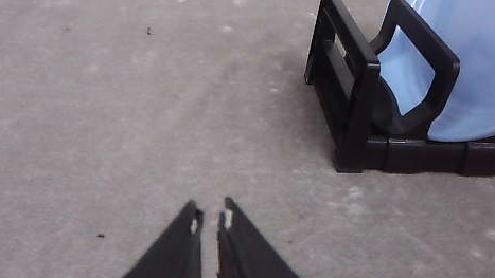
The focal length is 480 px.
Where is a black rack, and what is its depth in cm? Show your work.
Position in the image: (374, 137)
Opposite edges: (419, 171), (423, 20)
Apparent size = √((423 − 419)² + (171 − 20)²) = 151 px
True size ≈ 9.9 cm
Depth = focal length × true size ÷ apparent size = 480 × 9.9 ÷ 151 = 31.5 cm
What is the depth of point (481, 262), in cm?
25.6
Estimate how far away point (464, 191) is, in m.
0.30
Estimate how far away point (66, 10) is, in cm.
49.3
